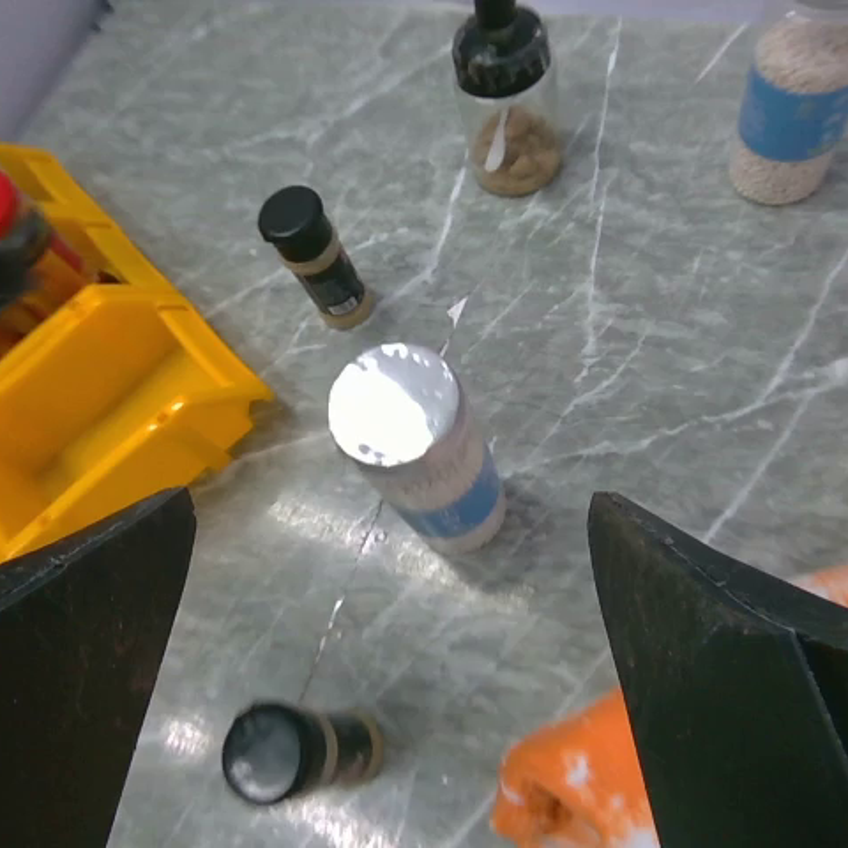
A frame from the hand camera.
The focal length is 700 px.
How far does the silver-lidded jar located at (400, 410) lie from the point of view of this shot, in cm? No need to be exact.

It's about 28 cm away.

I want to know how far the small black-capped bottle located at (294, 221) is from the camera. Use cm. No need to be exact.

Close to 40 cm.

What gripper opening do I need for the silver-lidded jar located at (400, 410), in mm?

About 51 mm, judging by the image.

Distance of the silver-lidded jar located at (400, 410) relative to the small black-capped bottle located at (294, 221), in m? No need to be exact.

I get 0.17 m.

